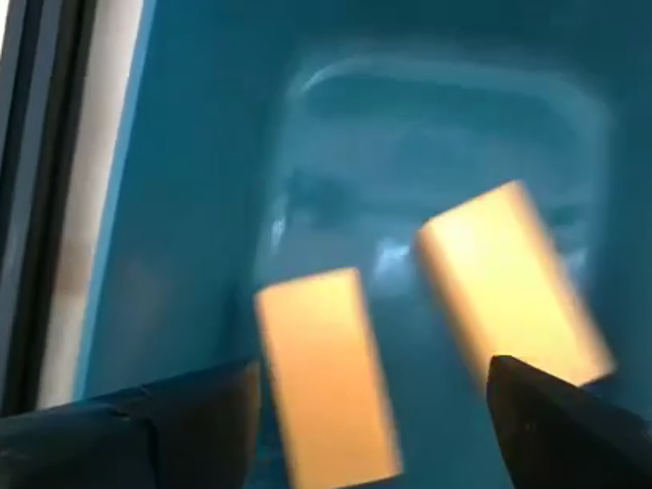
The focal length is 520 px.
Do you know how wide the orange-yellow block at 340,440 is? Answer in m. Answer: I'd put it at 0.030 m.
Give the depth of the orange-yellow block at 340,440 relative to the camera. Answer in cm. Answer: It's about 13.6 cm away.
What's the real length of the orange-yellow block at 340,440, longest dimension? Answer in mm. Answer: 56 mm end to end.
